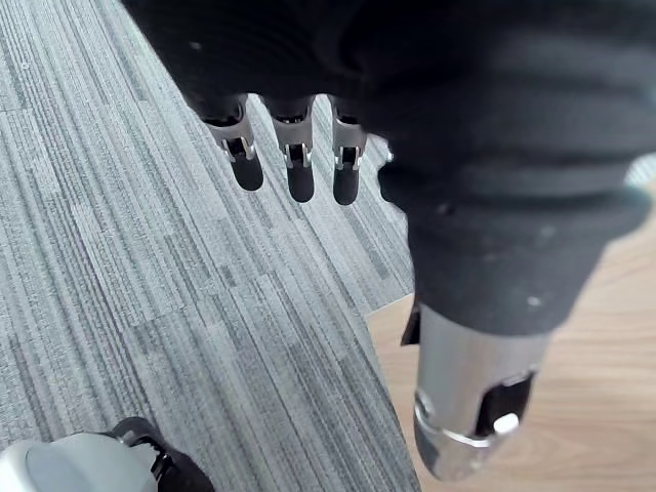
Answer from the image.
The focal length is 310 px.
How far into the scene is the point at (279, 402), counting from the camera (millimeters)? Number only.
568
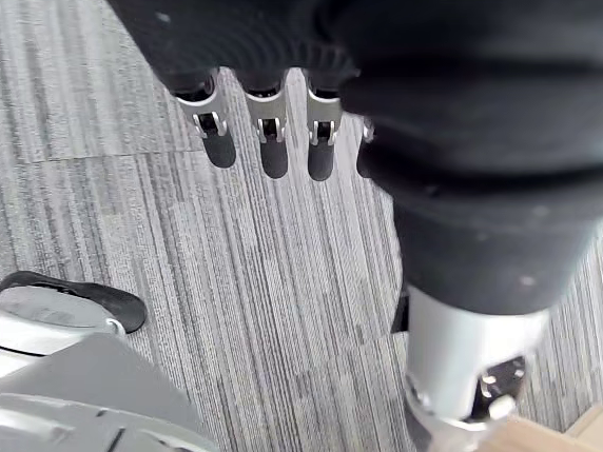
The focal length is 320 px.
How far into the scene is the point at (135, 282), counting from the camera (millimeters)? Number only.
544
